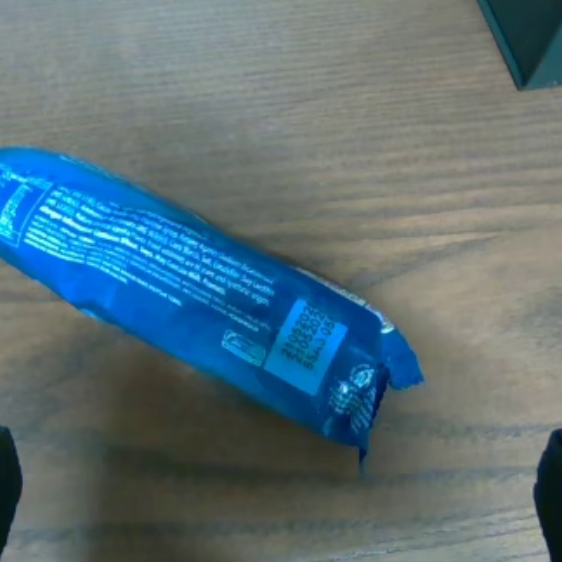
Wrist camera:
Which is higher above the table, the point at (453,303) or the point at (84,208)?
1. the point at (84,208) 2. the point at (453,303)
1
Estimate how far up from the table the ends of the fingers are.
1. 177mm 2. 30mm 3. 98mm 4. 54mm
3
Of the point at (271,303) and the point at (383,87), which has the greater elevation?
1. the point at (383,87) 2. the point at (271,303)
2
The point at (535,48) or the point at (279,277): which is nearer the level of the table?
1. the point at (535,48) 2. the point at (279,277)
1
